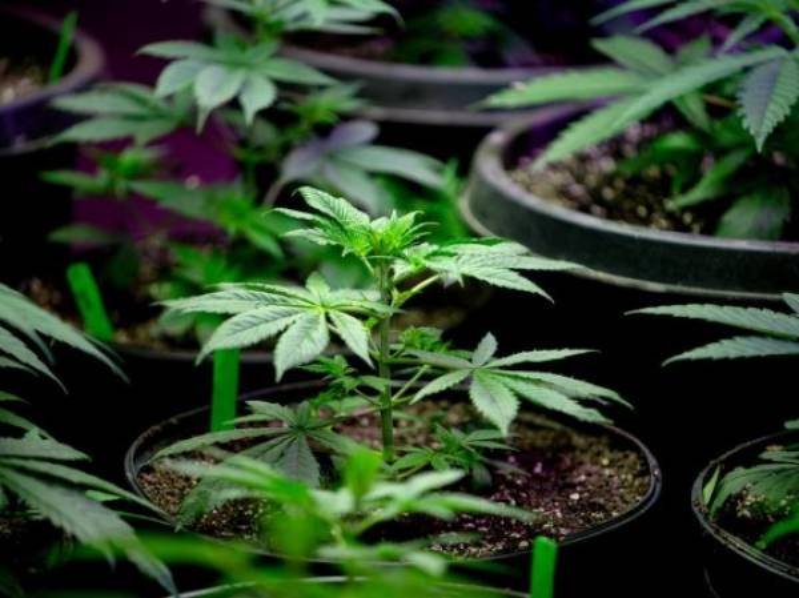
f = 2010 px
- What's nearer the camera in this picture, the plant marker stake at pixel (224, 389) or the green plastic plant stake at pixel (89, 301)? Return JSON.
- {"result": "plant marker stake"}
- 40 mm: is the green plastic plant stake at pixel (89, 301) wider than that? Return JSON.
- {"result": false}
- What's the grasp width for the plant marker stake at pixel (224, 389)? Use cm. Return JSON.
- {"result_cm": 1.3}
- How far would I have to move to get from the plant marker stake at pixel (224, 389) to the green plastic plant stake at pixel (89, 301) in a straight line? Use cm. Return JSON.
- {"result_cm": 21.3}
